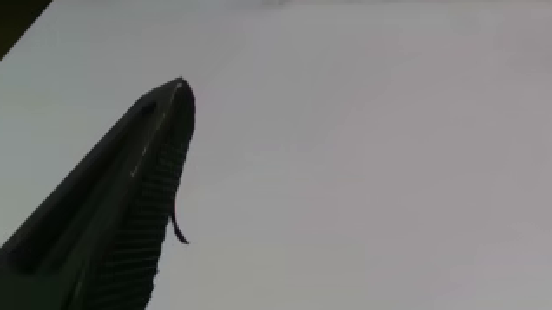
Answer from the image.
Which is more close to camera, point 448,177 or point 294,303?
point 294,303

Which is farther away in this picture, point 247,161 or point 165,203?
point 247,161

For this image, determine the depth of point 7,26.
2113 millimetres

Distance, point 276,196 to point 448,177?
95 millimetres

